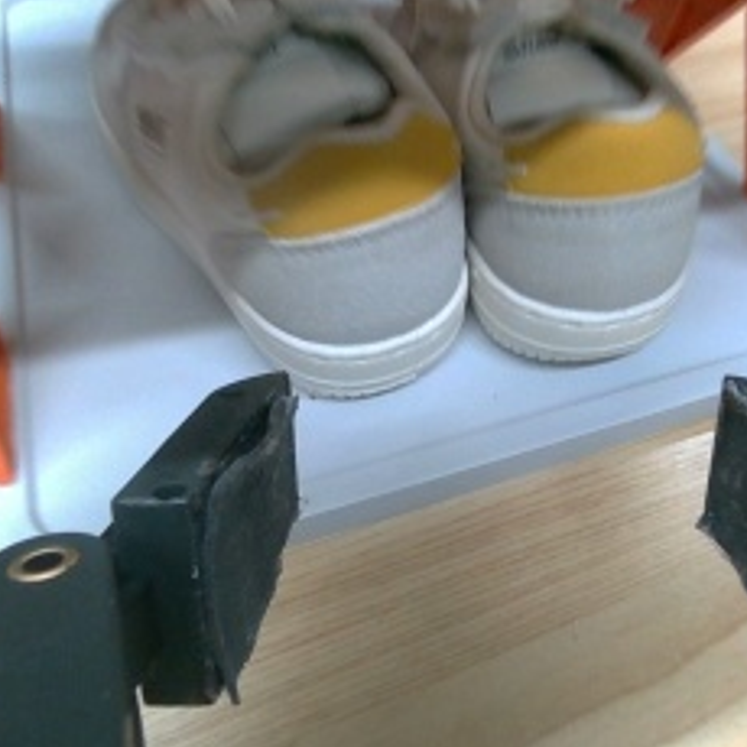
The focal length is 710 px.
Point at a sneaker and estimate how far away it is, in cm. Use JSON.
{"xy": [566, 105], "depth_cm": 15.8}
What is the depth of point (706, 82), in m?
0.29
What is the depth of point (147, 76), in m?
0.18
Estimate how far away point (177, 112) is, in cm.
16.3
